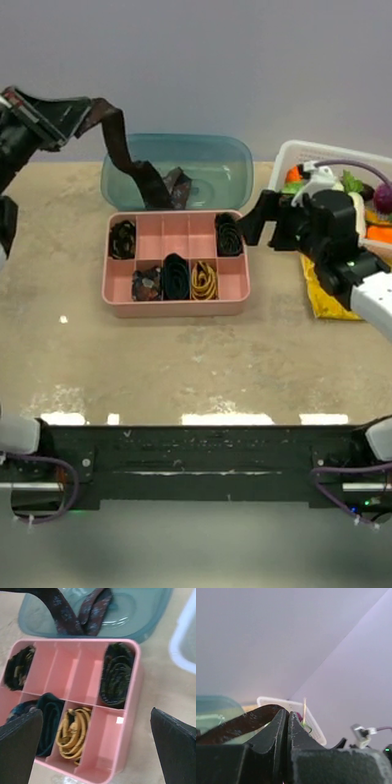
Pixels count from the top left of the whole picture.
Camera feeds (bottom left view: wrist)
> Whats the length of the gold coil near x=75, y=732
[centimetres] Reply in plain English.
The object referred to as the gold coil near x=75, y=732 is roughly 9.1 centimeters long.
